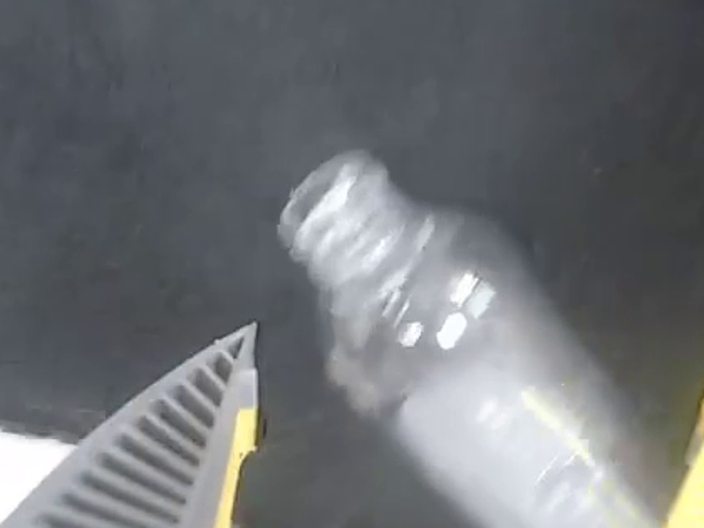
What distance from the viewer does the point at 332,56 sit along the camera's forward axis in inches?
5.36

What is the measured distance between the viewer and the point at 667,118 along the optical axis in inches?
5.51

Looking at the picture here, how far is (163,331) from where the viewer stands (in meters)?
0.176

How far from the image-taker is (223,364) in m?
0.121

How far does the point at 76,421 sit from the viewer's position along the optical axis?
194 millimetres

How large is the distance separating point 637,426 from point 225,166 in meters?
0.116

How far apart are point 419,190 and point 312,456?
0.083 m

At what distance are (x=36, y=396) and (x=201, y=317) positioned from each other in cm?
5.1

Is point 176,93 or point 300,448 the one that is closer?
point 176,93

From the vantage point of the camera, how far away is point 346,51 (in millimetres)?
136

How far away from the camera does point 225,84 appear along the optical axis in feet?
0.461

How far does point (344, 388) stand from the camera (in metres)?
0.184

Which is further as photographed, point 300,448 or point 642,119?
point 300,448

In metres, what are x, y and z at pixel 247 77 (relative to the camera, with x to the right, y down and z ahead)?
(-0.019, -0.034, 0.139)

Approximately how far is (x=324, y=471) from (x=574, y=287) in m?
0.083

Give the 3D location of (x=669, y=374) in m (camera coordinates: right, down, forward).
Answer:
(0.073, 0.025, 0.175)

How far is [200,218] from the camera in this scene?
0.517ft

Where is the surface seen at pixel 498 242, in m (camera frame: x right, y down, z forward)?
(0.030, -0.005, 0.157)

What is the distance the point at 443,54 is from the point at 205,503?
85mm

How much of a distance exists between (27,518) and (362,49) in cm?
9.1
